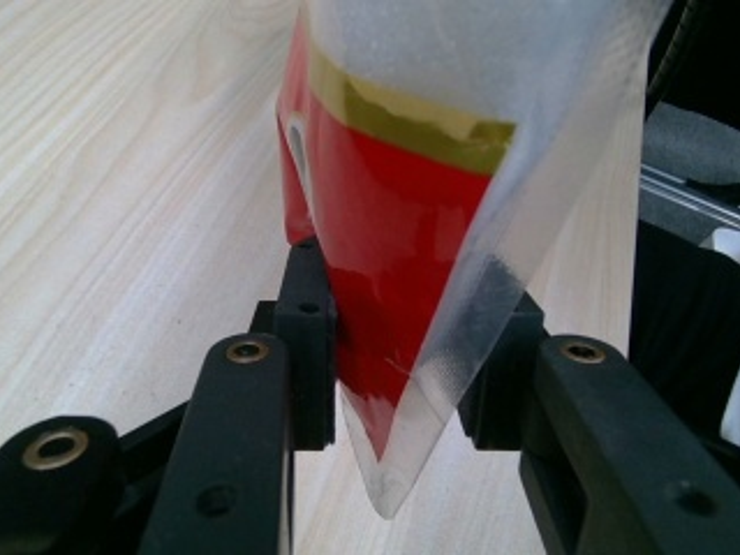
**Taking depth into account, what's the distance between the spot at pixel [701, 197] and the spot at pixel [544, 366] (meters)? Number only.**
1.403

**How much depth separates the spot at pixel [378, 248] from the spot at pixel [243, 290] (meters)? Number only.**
0.137

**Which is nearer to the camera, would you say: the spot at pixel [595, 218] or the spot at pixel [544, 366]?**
spot at pixel [544, 366]

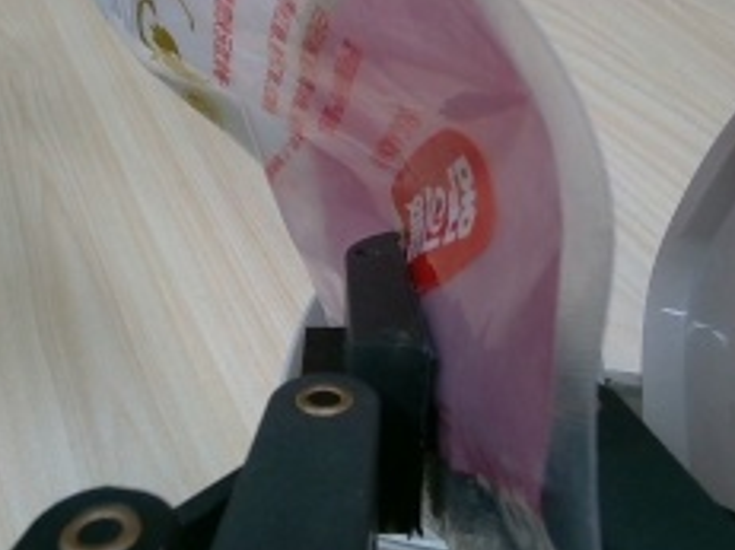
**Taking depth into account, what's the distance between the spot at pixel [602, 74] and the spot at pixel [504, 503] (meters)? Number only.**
0.340

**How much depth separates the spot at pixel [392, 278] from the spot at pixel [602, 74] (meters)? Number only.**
0.268

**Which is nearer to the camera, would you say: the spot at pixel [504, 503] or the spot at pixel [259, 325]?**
spot at pixel [504, 503]

